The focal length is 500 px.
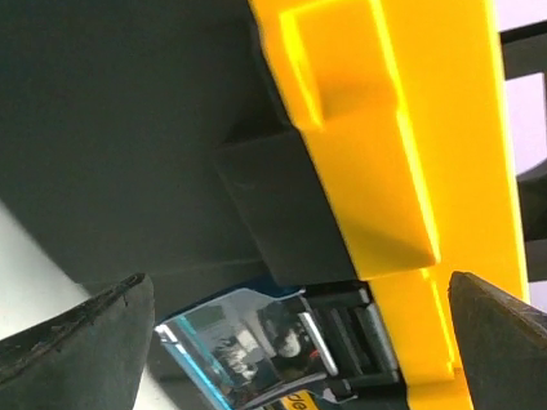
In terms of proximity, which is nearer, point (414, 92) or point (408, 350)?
point (414, 92)

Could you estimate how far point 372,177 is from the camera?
0.133m

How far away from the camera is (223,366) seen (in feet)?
0.718

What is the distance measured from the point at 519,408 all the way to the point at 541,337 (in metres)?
0.018

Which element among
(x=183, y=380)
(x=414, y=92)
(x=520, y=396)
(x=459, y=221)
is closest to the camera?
(x=520, y=396)

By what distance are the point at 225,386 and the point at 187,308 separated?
0.169ft

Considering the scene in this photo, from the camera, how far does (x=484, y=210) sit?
0.456ft

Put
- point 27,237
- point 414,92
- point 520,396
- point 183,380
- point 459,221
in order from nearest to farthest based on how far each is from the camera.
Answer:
point 520,396, point 414,92, point 459,221, point 27,237, point 183,380

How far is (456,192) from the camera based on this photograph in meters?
0.137

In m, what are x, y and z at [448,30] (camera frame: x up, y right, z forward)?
(0.039, 0.039, 0.112)

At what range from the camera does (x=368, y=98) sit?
0.120 m

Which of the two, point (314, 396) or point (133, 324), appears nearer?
point (133, 324)

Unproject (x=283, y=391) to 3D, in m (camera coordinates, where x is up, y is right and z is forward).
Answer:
(-0.079, 0.004, 0.211)

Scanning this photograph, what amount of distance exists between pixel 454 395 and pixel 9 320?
0.172 meters

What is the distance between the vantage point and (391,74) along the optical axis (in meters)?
0.116

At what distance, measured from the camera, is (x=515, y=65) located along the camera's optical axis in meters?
0.189

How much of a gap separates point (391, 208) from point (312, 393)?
4.46 inches

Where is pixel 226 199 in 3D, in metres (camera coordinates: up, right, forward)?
(0.002, -0.014, 0.156)

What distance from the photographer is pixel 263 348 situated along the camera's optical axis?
203 millimetres

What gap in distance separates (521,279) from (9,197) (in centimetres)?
17.9

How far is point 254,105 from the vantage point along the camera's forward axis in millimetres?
130

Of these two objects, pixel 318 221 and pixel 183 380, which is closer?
pixel 318 221

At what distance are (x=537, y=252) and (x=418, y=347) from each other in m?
0.110
